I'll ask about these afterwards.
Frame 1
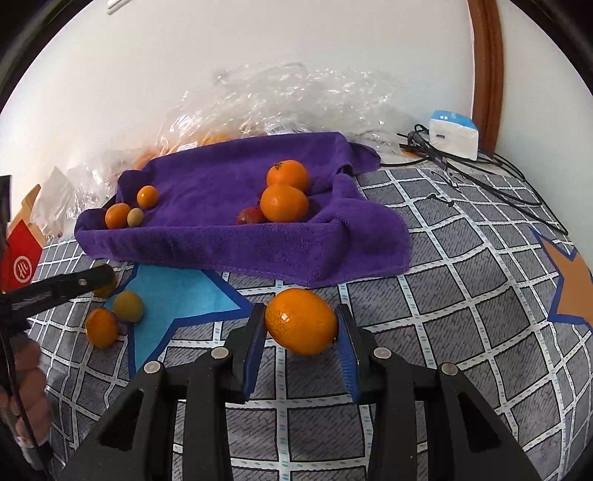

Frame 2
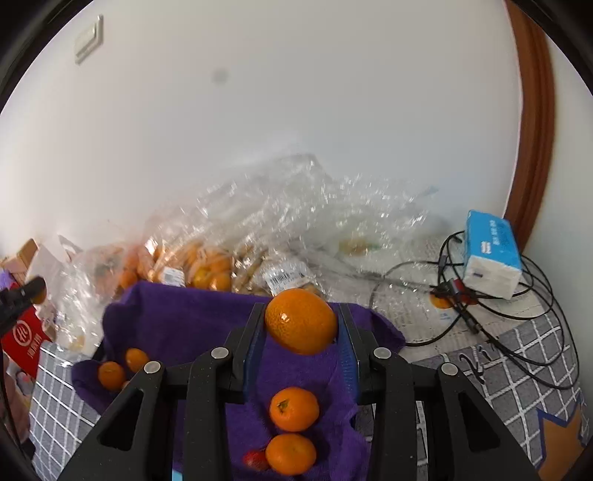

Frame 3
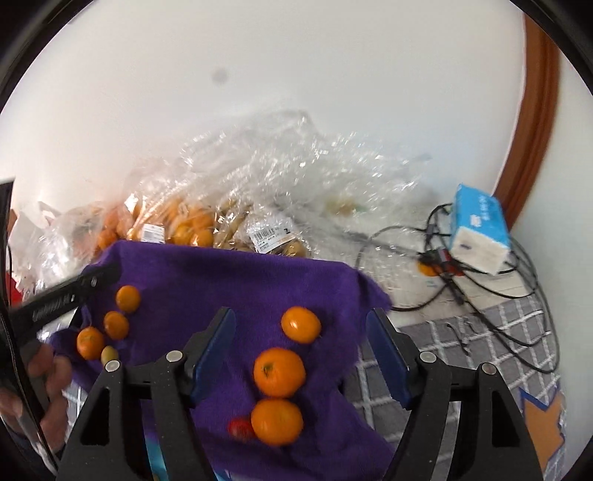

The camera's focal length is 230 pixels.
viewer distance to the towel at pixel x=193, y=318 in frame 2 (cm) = 26.8
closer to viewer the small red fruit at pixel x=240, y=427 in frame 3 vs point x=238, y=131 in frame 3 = small red fruit at pixel x=240, y=427 in frame 3
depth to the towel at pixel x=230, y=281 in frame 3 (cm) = 24.8
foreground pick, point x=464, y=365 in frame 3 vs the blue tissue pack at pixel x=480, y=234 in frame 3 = point x=464, y=365 in frame 3
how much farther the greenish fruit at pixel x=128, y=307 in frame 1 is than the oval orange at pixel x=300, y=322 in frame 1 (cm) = 3.4
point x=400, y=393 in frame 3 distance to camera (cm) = 6.3
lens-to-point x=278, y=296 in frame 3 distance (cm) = 23.7
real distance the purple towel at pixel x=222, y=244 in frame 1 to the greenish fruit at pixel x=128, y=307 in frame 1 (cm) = 9.2
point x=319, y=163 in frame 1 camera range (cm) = 27.2
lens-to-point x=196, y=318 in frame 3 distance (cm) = 22.1
